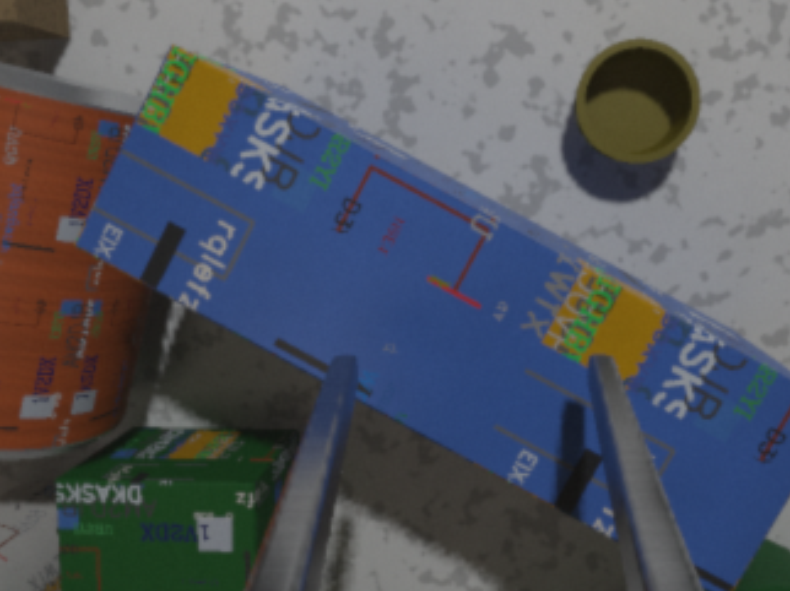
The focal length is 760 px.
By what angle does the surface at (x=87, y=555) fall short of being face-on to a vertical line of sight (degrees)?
0
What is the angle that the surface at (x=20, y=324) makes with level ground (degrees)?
32
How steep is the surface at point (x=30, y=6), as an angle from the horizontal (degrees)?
90
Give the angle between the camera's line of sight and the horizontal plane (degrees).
77
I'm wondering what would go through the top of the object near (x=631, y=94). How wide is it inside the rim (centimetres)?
3
